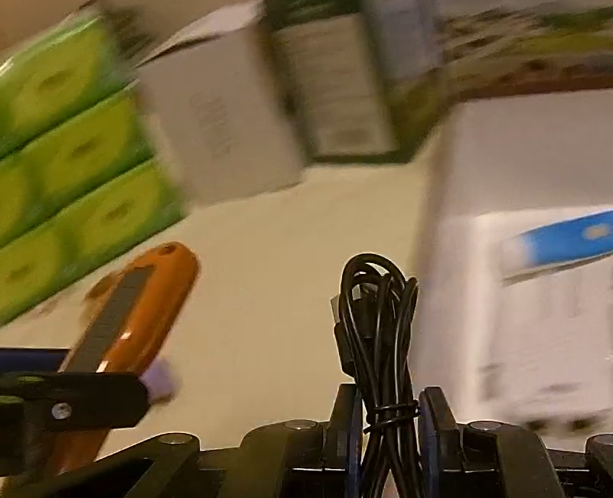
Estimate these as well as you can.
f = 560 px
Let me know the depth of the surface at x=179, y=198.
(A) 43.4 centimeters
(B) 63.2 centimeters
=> B
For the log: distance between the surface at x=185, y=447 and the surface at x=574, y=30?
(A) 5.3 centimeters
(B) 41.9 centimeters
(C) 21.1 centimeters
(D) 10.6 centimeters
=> B
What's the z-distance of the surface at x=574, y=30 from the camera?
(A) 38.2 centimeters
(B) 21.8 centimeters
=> A
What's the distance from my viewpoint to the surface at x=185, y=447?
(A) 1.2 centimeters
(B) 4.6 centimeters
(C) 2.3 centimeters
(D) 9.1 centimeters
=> D
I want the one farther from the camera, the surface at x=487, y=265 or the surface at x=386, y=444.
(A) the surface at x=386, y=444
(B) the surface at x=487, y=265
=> B
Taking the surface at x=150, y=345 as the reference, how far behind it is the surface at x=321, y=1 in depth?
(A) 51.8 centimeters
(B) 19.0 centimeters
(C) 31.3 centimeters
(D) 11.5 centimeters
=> C
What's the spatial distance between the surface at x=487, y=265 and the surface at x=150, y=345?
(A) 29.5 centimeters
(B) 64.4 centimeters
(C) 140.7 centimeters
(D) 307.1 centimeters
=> A
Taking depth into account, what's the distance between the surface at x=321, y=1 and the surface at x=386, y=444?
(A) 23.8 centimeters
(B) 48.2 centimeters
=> B
